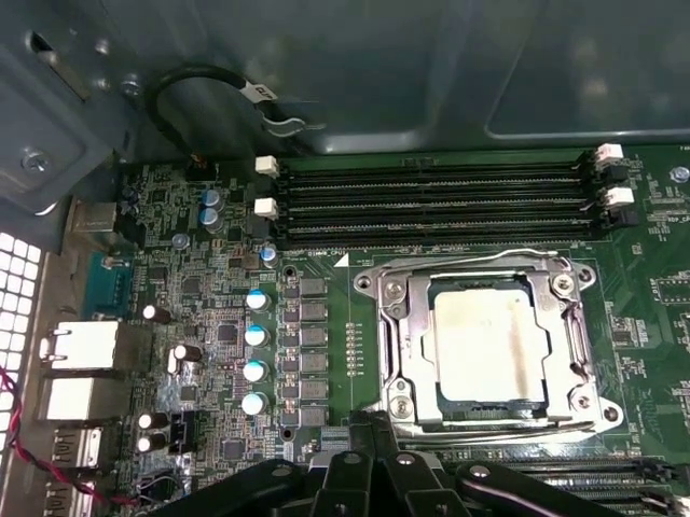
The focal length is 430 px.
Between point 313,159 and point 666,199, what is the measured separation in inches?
6.39

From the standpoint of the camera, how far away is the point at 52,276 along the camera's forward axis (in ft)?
0.510

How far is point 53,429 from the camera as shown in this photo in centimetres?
15.1

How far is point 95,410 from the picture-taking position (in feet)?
0.489

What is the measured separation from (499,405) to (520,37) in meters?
0.133

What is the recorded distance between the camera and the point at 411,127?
0.622 feet

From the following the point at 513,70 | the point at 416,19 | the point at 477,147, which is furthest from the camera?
the point at 477,147

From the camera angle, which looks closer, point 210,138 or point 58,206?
point 58,206

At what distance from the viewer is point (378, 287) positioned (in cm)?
17.8

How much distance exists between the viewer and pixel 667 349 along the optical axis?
17.2 centimetres

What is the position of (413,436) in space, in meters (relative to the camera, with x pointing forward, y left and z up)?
(0.163, -0.026, -0.067)

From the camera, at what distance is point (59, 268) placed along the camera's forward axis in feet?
0.523

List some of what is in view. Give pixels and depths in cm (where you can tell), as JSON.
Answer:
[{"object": "cpu cover", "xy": [556, 346], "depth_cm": 16.7}, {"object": "thin wire lever", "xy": [518, 252]}]

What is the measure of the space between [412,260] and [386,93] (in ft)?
0.226

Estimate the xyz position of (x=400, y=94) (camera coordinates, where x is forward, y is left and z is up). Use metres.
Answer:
(0.168, -0.022, 0.067)

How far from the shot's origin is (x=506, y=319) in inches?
6.66

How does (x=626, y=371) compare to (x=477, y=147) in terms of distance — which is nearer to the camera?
(x=626, y=371)

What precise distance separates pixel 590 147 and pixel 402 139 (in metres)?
0.089
